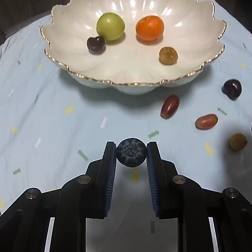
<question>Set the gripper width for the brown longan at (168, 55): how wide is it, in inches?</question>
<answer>Around 1.1 in</answer>
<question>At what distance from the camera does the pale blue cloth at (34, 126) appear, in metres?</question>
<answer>Around 0.221 m</answer>
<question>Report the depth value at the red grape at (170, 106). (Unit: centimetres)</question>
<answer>Around 21.7 cm</answer>
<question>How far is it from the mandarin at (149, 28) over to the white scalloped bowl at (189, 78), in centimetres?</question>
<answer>Around 12.2 cm</answer>
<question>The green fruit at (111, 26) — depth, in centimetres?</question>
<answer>Around 25.6 cm</answer>
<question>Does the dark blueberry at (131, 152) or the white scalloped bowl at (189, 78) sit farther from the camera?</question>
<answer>The white scalloped bowl</answer>
